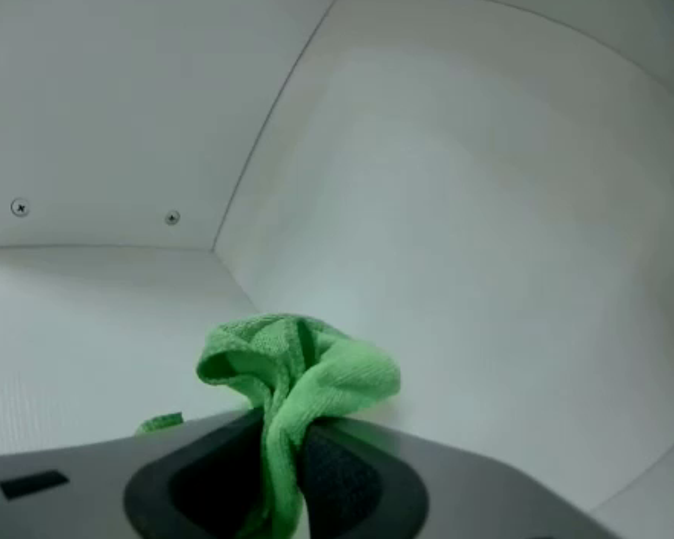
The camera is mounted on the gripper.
Of the point at <356, 213> and the point at <283, 289>, nearest the camera position is the point at <356, 213>.
The point at <376, 396> lies at roughly 11 cm from the camera.
Relative to the camera, the point at <202, 211> sits at a depth of 20 cm.
The scene depth at the point at <385, 377> is 11 cm.
In camera coordinates, the point at <442, 377> has a depth of 13 cm.
The estimated depth of the point at <388, 342> from the camera is 15 cm.
Between the point at <388, 342> and the point at <376, 396>, the distance is 5 cm.
